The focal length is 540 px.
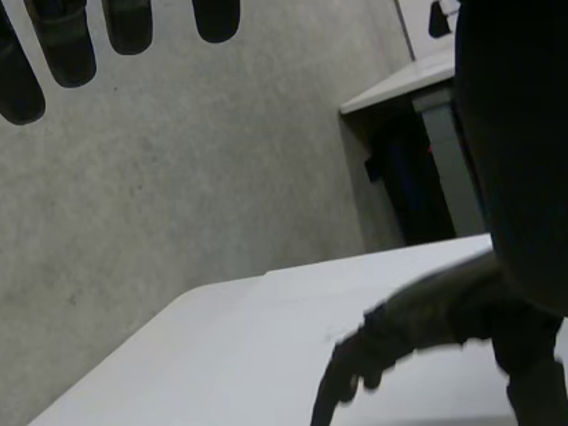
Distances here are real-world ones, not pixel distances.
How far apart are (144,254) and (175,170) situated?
0.648 ft

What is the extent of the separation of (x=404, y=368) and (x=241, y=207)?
749mm

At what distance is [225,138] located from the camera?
1207 mm

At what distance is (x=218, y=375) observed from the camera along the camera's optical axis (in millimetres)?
615

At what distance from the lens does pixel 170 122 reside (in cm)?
105.6

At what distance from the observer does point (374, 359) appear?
35.8cm

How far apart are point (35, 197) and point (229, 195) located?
0.482 m

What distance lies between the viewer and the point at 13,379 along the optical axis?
0.673 meters

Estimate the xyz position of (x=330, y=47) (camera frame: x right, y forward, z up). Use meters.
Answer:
(0.148, 1.839, 0.547)

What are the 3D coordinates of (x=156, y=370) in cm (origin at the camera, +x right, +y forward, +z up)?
(-16.8, 69.0, -20.7)

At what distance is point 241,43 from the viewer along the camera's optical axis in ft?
4.406

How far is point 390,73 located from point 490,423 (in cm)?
211.7

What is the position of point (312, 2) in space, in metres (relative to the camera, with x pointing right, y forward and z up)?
(0.086, 1.773, 0.674)

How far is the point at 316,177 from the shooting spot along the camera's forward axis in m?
1.559

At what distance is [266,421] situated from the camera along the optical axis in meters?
0.494

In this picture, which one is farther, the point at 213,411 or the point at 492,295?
the point at 213,411

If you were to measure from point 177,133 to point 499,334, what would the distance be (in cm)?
86.7

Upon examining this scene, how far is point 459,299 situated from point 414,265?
0.424 m

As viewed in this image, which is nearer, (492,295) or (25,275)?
(492,295)

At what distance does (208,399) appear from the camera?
1.869 ft

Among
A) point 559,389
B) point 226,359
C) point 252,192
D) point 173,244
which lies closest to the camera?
point 559,389

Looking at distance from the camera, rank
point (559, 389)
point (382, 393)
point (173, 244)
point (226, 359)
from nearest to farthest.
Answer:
point (559, 389) → point (382, 393) → point (226, 359) → point (173, 244)

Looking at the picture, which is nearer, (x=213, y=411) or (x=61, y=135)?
(x=213, y=411)
